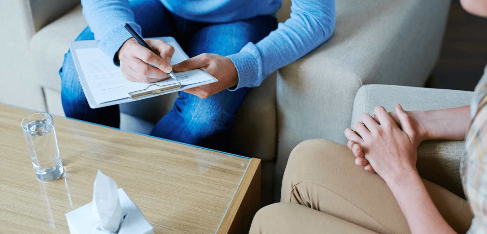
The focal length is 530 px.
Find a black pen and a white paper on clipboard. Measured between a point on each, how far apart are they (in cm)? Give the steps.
Black pen: at (143, 44), depth ≈ 94.7 cm
White paper on clipboard: at (113, 80), depth ≈ 92.5 cm
Offset in the image plane ≈ 8.3 cm
Depth offset = 94.7 - 92.5 = 2.2 cm
Distance = √(offset in the image plane² + depth offset²) = √(8.3² + 2.2²) = 8.6 cm
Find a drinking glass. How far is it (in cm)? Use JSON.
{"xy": [43, 146], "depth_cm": 85.2}
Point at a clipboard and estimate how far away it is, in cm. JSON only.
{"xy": [133, 93], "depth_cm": 87.0}
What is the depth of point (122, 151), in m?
0.936
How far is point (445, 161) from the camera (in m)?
0.852
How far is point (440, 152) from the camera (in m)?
0.855
